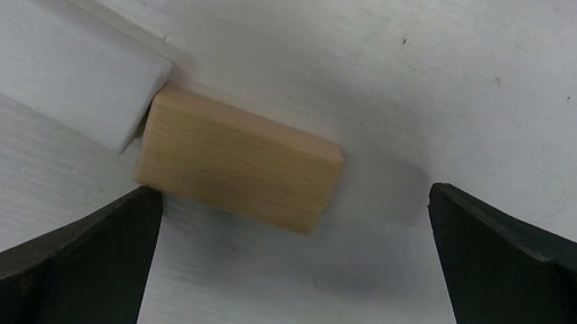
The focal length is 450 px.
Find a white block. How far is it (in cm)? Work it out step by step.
Location: (55, 69)
Edge pixels: (19, 101), (70, 3)
Apparent size = sqrt((70 - 19)**2 + (101 - 3)**2) = 110 px
Actual size ~ 3.1 cm
Distance = focal length * actual size / apparent size = 450 * 3.1 / 110 = 12.7 cm
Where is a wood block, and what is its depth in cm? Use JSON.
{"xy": [237, 159], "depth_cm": 13.1}
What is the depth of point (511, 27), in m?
0.137
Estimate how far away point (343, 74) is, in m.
0.140
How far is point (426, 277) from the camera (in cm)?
16.7
